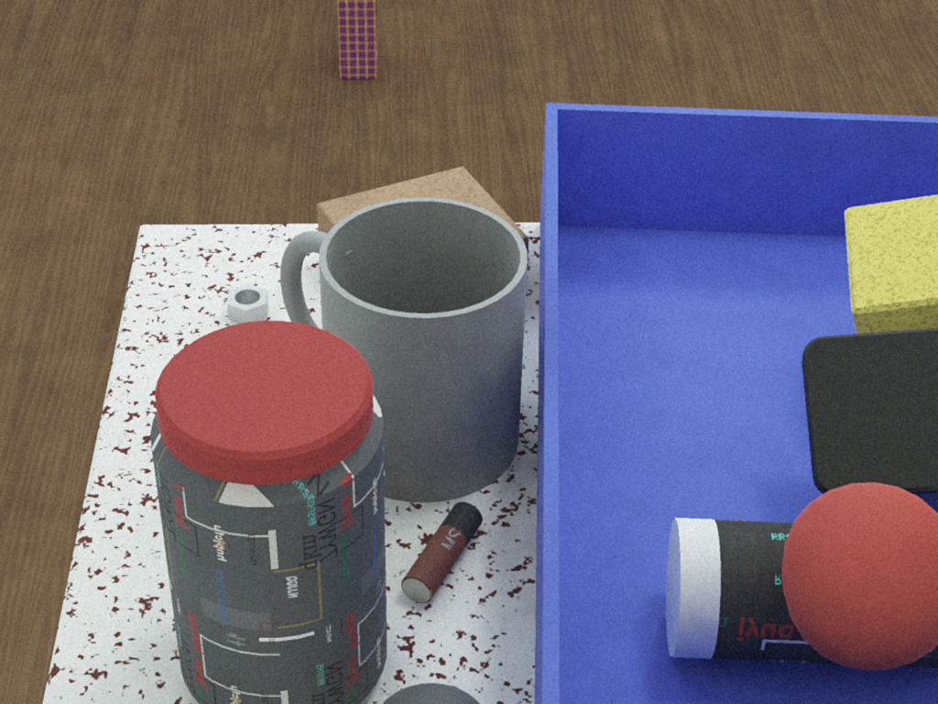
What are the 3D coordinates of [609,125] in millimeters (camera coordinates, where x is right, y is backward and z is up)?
(72, -869, 117)

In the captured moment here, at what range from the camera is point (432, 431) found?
0.718m

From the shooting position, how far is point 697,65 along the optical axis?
2.311 meters

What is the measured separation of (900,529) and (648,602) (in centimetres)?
14.4

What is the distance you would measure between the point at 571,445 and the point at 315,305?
0.537 ft

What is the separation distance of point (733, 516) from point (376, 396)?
0.165m

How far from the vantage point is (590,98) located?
7.334ft

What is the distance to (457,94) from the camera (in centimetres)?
223.7

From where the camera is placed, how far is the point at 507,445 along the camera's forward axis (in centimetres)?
75.1

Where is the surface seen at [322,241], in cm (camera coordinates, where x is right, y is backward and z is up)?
(-6.2, -72.0, 4.7)

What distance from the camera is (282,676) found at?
2.020 feet

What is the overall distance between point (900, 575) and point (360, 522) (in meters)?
0.186

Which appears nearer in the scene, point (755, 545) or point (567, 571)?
point (755, 545)

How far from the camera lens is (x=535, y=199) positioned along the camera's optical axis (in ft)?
6.705

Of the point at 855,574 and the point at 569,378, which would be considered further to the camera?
the point at 569,378

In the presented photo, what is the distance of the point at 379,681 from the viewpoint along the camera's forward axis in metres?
0.663

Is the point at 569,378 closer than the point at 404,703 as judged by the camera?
No
